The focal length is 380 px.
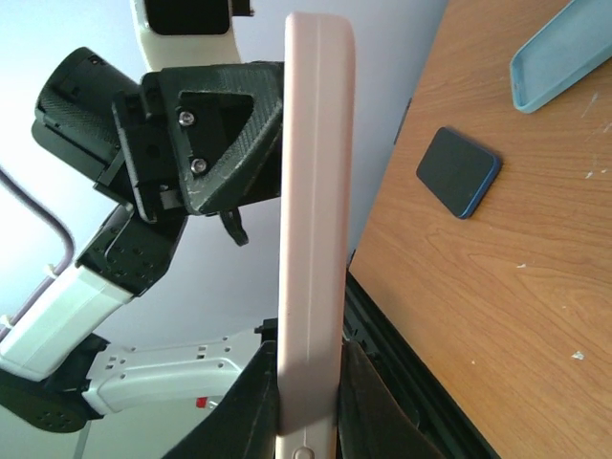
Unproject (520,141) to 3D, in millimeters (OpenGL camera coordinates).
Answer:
(199, 80, -344)

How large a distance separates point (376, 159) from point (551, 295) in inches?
18.27

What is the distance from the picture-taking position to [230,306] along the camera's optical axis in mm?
722

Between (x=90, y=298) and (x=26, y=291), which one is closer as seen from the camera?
(x=90, y=298)

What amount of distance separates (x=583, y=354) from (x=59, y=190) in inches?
27.85

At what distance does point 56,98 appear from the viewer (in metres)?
0.220

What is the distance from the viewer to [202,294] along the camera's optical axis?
2.318ft

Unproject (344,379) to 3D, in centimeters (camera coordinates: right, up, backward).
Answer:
(0.8, -3.0, -7.3)

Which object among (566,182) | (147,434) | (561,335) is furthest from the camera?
(147,434)

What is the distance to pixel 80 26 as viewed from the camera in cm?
56.1

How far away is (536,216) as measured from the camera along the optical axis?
0.991 ft

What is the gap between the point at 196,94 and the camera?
159 mm

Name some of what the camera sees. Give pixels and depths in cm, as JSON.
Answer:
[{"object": "light blue case", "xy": [564, 53], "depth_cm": 31.9}, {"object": "blue-edged phone", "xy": [459, 172], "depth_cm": 40.7}, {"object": "pink phone case", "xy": [311, 239], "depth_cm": 6.1}]

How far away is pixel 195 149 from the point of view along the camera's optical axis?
0.164m

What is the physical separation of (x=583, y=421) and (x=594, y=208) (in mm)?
138

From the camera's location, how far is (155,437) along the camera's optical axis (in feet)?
2.830

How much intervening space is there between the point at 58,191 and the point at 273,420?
680mm

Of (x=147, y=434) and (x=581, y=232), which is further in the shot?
(x=147, y=434)
